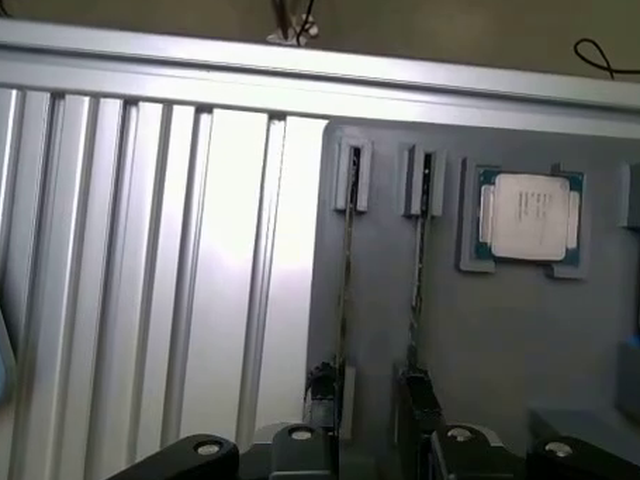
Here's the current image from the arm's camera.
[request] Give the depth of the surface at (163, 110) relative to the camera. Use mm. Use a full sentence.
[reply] The range from the camera to the surface at (163, 110) is 293 mm.
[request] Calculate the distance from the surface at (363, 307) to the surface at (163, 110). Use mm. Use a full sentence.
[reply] The direct distance between the surface at (363, 307) and the surface at (163, 110) works out to 148 mm.
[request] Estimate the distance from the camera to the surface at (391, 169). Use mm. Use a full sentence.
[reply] The surface at (391, 169) lies at roughly 284 mm from the camera.
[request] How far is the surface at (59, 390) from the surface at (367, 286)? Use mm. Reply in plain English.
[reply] Straight-line distance, the surface at (59, 390) to the surface at (367, 286): 170 mm.
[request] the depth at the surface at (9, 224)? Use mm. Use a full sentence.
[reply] The distance between the lens and the surface at (9, 224) is 292 mm.
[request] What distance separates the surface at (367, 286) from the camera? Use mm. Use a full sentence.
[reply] From the lens, the surface at (367, 286) is about 285 mm away.
